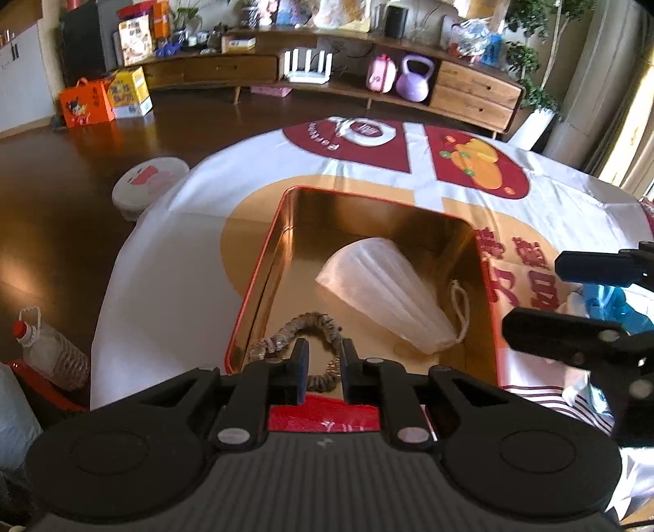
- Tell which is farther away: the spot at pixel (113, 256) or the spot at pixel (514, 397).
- the spot at pixel (113, 256)
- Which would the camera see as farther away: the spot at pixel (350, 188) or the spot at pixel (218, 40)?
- the spot at pixel (218, 40)
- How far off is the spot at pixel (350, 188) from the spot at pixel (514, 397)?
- 0.343 metres
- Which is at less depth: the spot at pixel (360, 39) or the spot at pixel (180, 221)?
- the spot at pixel (180, 221)
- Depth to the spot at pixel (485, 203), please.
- 0.399 metres
